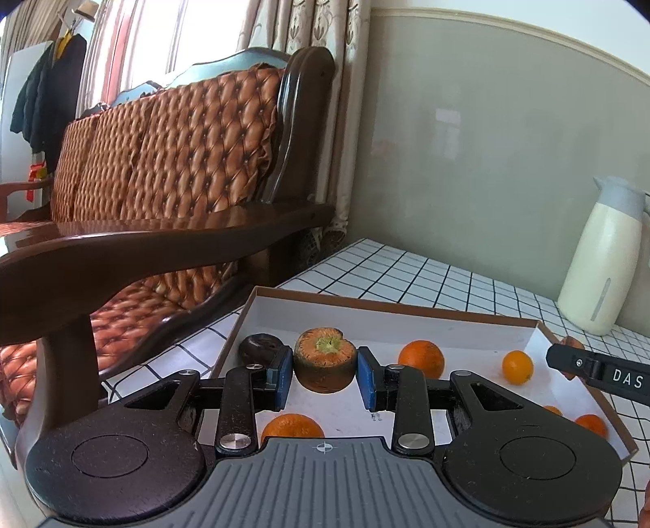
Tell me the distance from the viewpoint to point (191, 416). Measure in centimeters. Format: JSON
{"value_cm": 7.6}

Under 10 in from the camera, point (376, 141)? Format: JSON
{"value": false}

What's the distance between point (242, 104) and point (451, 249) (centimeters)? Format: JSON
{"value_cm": 51.7}

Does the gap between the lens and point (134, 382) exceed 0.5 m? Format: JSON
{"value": false}

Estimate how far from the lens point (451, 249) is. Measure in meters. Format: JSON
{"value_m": 0.593}

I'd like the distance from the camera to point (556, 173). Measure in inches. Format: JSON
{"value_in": 17.2}

